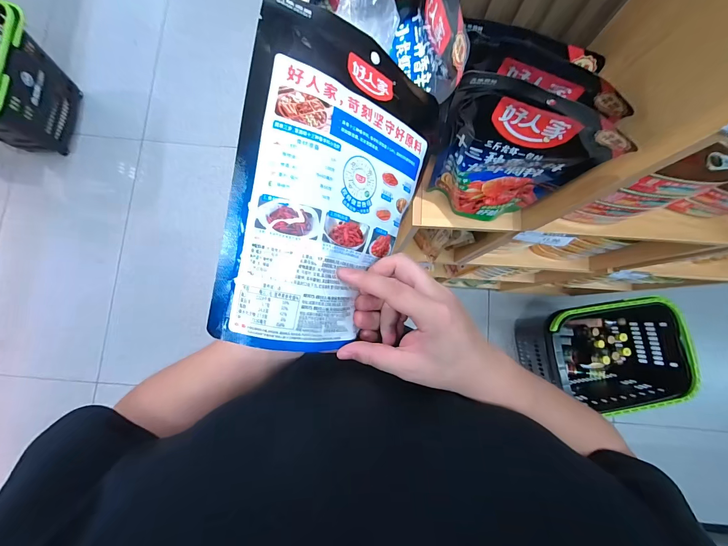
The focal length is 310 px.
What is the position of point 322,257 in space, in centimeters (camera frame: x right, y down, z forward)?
(-3.1, -1.2, 23.5)

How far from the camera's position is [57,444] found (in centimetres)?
26.2

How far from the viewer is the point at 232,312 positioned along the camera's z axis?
230mm

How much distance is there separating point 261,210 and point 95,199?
85.26 inches

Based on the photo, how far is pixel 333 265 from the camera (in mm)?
248

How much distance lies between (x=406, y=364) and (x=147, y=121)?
2175 millimetres

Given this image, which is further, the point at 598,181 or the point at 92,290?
the point at 92,290

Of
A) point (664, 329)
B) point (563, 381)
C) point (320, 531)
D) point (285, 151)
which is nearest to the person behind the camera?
point (285, 151)

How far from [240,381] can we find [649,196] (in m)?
0.56

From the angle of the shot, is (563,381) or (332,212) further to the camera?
(563,381)

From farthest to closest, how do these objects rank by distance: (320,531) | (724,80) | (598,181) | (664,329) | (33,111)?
(33,111) > (664,329) > (598,181) > (320,531) > (724,80)

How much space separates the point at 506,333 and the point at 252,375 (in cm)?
155.7

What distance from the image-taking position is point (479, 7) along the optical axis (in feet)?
1.21

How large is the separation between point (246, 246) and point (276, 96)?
0.11m

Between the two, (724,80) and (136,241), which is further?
(136,241)

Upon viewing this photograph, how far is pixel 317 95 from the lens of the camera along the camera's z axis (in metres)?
0.23

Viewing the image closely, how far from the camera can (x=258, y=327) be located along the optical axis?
231 mm

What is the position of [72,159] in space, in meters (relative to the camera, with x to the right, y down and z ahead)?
(-1.615, -0.632, 1.744)

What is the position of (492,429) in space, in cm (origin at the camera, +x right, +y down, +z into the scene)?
(13.2, 16.2, 32.4)

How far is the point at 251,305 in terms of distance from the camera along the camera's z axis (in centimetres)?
23.0

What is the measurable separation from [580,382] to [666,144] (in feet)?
4.85

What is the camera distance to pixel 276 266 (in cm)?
22.9

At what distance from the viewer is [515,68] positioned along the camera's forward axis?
0.34 m
